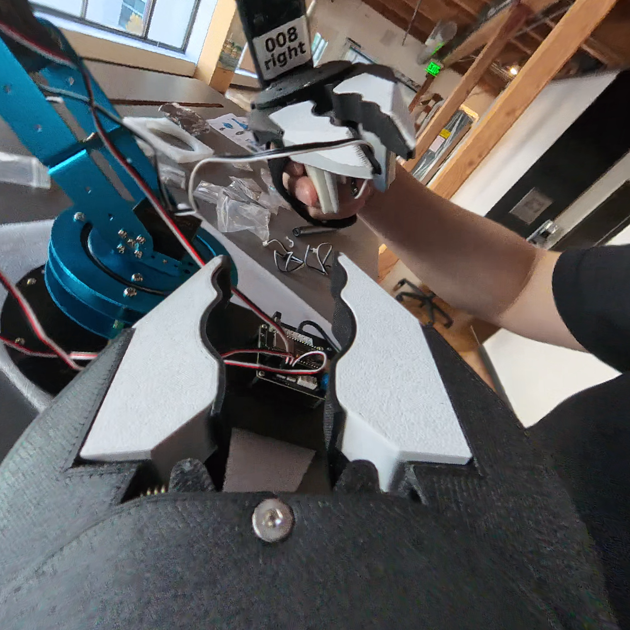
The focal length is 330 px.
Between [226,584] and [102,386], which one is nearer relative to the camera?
[226,584]

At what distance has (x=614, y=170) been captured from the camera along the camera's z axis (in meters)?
4.675

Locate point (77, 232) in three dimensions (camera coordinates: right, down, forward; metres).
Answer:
(-0.146, -0.051, 0.186)

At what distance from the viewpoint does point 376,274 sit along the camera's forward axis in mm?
634

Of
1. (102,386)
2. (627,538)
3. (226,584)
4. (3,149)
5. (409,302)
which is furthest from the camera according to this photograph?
(409,302)

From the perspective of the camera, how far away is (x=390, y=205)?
1.063 feet

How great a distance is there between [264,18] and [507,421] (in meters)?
0.263

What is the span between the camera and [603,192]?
484.5 cm

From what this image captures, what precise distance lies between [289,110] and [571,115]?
6.010 m

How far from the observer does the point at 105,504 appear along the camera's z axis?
0.055m

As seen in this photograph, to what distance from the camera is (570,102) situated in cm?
466.3

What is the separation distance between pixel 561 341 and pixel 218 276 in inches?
15.30

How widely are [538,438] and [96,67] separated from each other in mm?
961

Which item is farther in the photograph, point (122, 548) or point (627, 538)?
point (627, 538)

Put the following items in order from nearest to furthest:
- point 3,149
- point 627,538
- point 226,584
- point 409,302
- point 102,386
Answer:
point 226,584 < point 102,386 < point 627,538 < point 3,149 < point 409,302

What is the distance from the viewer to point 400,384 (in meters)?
0.080

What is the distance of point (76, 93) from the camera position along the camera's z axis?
0.165m

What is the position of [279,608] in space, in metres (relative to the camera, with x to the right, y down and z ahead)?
(-0.005, 0.036, 0.045)

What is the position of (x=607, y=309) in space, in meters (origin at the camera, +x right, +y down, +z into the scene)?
(0.256, -0.008, 0.325)

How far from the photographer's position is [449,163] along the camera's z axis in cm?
277.7

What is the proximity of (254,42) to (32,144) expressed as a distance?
158mm

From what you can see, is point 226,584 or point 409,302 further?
point 409,302

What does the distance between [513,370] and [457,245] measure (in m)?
3.244
